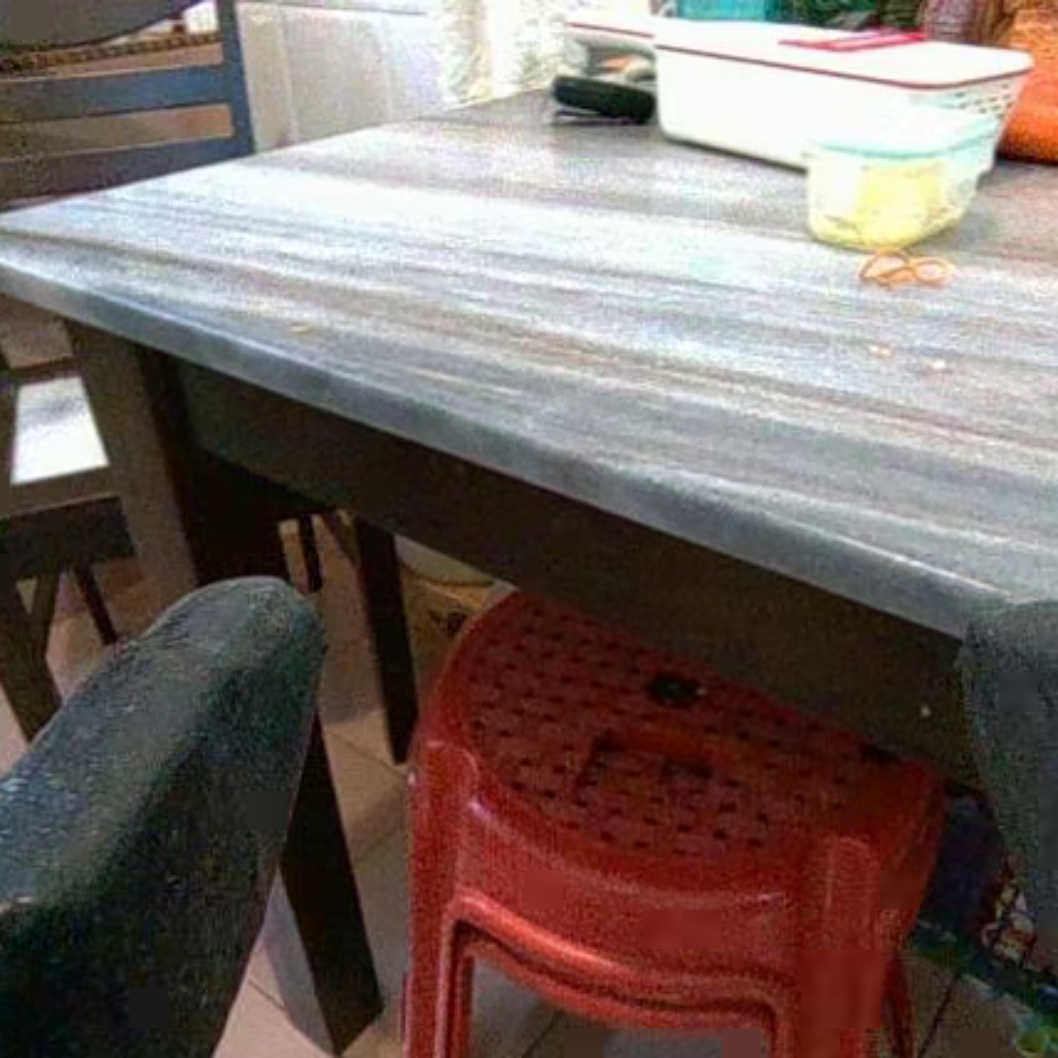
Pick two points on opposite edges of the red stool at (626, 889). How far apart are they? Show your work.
Actual span: about 27.9 cm
Edges: (411, 877), (919, 906)
Span in pixels = sqrt((919 - 411)^2 + (906 - 877)^2) = 509 px
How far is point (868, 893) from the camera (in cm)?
48.9
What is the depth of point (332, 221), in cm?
47.8
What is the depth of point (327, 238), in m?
0.45
